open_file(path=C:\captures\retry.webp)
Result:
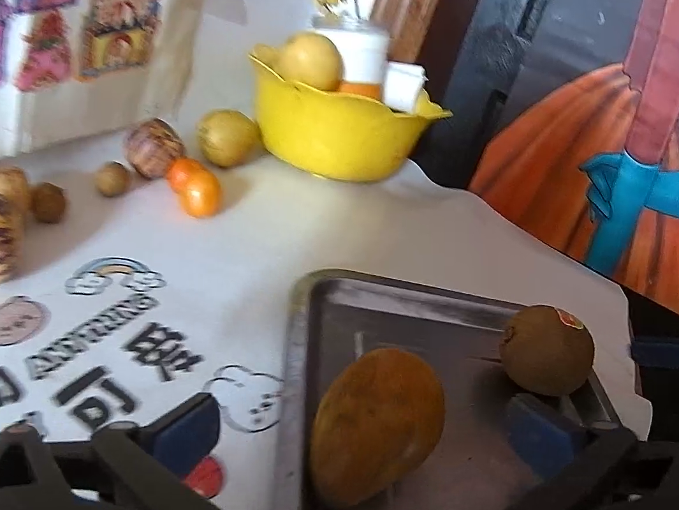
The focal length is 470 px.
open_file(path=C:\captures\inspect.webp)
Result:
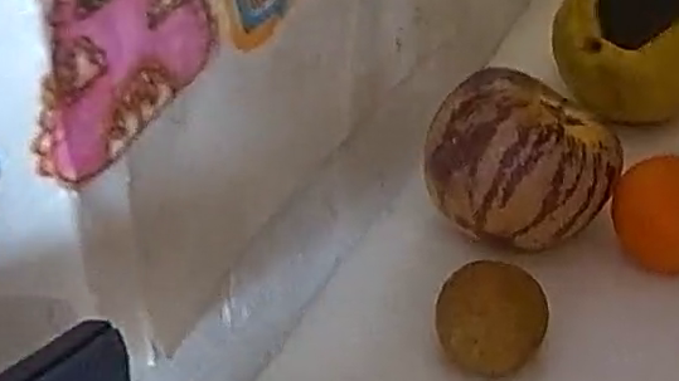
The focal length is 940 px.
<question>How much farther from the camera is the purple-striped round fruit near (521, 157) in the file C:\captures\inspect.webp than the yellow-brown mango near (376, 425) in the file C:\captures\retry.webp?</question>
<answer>0.06 m.</answer>
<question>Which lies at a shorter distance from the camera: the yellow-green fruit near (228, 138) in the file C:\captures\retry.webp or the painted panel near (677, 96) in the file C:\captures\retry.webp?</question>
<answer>The yellow-green fruit.</answer>
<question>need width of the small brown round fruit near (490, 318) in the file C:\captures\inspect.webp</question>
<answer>About 0.03 m.</answer>
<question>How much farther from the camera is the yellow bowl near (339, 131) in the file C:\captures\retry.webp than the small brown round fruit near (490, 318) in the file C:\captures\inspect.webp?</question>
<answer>0.20 m.</answer>
